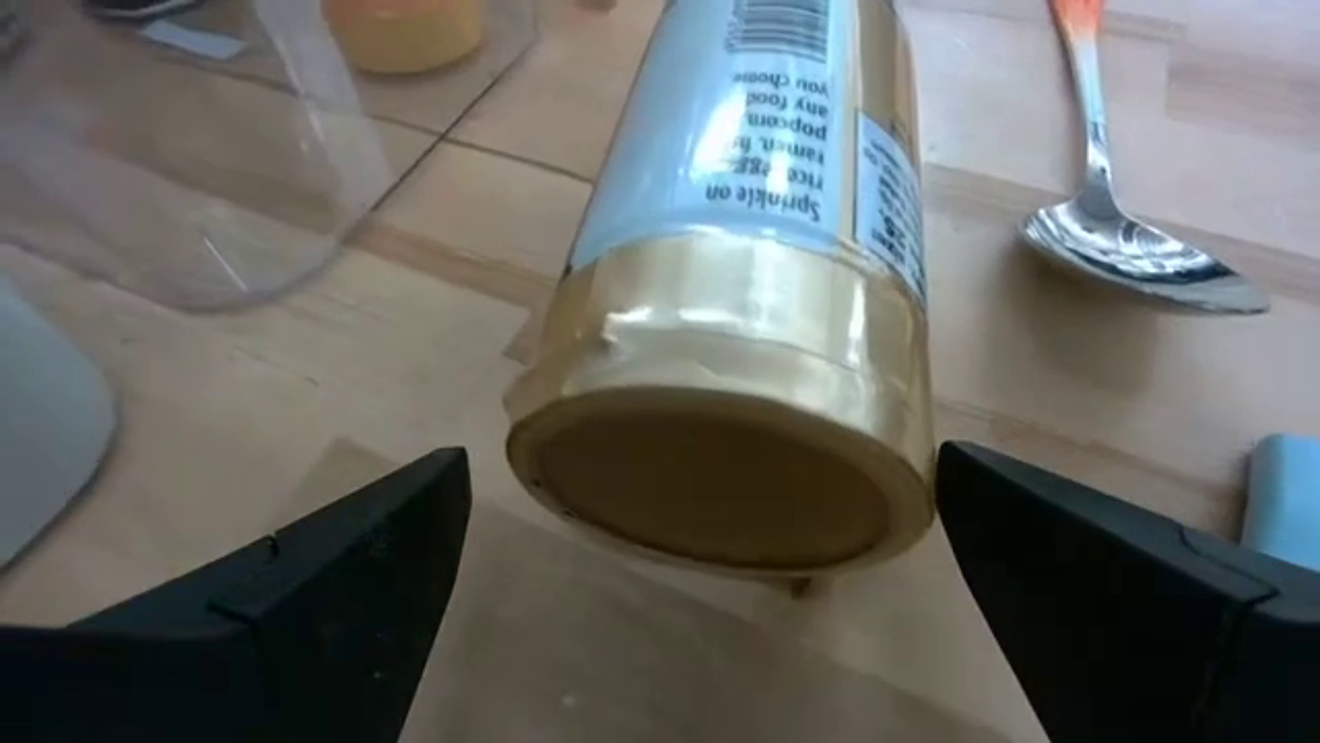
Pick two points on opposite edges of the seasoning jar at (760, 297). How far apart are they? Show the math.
True span ≈ 5.2 cm
Edges: (553, 297), (925, 297)
Span in the image = 925 − 553 = 372 px
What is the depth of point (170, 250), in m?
0.17
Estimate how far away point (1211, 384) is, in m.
0.14
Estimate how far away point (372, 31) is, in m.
0.19
